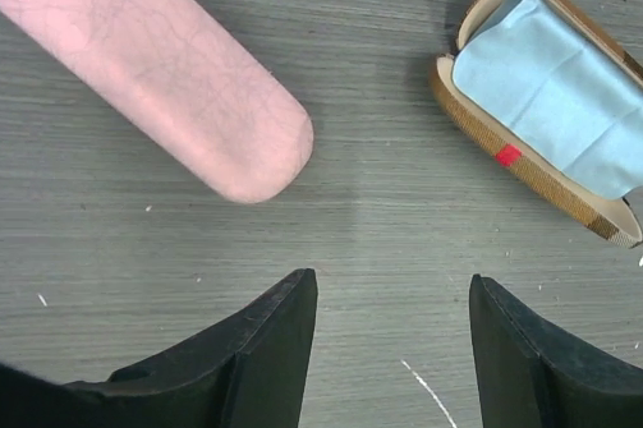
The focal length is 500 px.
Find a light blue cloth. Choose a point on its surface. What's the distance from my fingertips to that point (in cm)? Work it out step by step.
Where the fingertips would meet: at (390, 281), depth: about 14.9 cm
Light blue cloth: at (529, 69), depth: about 27.5 cm
Ahead = object depth - fingertip depth = 27.5 - 14.9 = 12.6 cm
Right of the fingertips: about 7.5 cm
Down from the fingertips: about -10.2 cm
Straight-line distance = sqrt(ahead^2 + right^2 + down^2) = sqrt(12.6^2 + 7.5^2 + (-10.2)^2) = 17.9 cm
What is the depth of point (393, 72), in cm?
28.1
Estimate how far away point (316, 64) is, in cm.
27.0
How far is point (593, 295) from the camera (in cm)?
34.0
